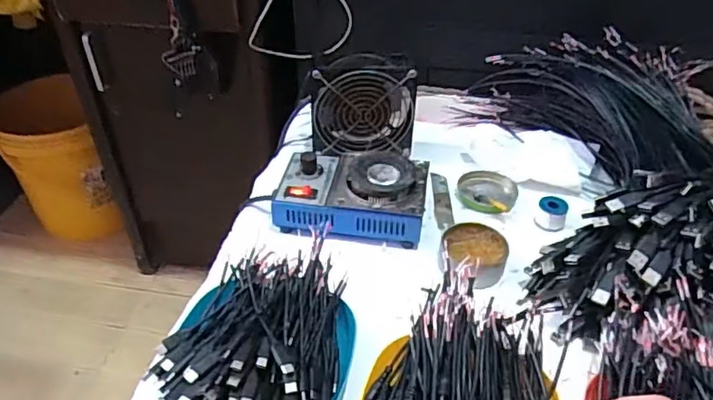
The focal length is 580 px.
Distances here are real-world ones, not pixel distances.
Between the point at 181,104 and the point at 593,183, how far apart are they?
64.4cm

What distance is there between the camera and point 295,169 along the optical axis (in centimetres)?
61.5

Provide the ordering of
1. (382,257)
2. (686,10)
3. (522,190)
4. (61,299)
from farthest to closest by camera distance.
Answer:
(61,299), (686,10), (522,190), (382,257)

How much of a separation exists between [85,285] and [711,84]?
116.4 cm

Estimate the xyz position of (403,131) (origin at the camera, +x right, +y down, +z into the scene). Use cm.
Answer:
(5.6, -8.2, 69.5)

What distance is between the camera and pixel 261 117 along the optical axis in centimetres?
95.6

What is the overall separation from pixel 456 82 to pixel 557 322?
0.424 m

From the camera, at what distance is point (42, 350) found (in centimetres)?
109.8

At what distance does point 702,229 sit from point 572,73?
32.9 centimetres

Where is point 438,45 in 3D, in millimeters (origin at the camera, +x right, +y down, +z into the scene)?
(114, -216, 814)

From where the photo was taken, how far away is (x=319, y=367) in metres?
0.428

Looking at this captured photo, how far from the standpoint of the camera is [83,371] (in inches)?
41.79

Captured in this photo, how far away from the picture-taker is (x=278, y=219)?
1.908 ft

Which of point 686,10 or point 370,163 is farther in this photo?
point 686,10

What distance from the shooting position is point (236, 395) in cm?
39.3

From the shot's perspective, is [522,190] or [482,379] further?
[522,190]

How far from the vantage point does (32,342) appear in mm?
1114

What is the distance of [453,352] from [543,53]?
19.57 inches

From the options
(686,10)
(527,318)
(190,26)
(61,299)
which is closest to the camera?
(527,318)

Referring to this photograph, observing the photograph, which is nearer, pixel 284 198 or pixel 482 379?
pixel 482 379

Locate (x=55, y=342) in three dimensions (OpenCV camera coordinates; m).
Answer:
(-0.574, 0.273, 1.108)

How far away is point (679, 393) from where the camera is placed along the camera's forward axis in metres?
0.393

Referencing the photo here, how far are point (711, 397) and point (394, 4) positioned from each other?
599 millimetres
